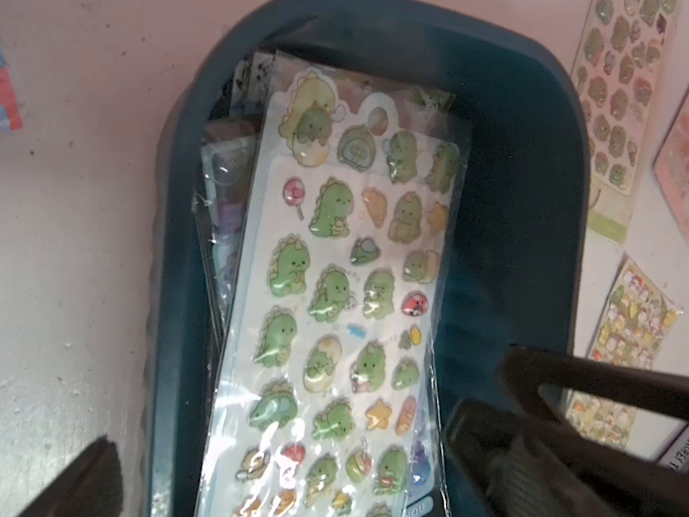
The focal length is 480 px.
Tell me the distance from the viewpoint to the spot at (376, 29).
A. 13.8cm
B. 24.6cm
A
Is the spot at (548, 428) at less than 8cm from the camera?
A. No
B. Yes
A
Which is closer to where the photo was taken from, the spot at (172, 391) or the spot at (403, 254)?
A. the spot at (172, 391)
B. the spot at (403, 254)
A
Looking at this photo, what's the depth of the spot at (572, 291)?
A. 9.8cm
B. 20.8cm
B
depth from camera for the spot at (549, 382)
A. 18.6cm
B. 11.1cm
A
Camera-to-spot at (405, 159) range?
A. 53.4cm
B. 32.2cm
C. 19.4cm
C
